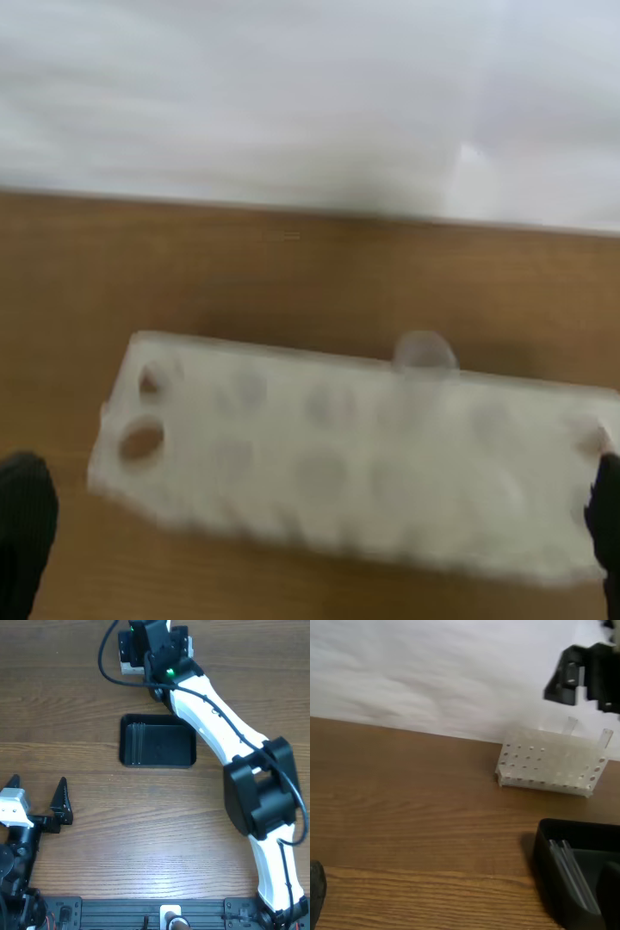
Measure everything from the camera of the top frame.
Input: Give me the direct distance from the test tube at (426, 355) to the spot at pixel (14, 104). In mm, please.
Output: I'd say 266 mm.
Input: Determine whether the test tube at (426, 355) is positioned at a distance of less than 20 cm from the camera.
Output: No
